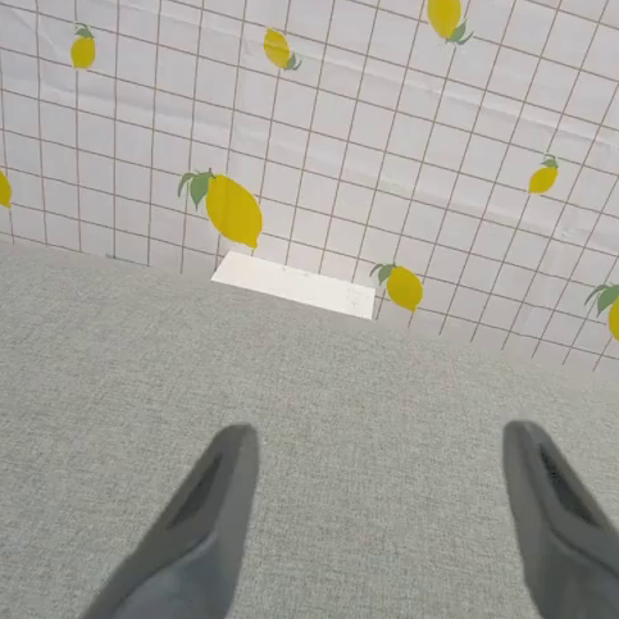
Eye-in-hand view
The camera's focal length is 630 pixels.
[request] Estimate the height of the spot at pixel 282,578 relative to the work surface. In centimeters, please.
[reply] 0
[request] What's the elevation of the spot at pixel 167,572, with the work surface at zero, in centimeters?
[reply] 12
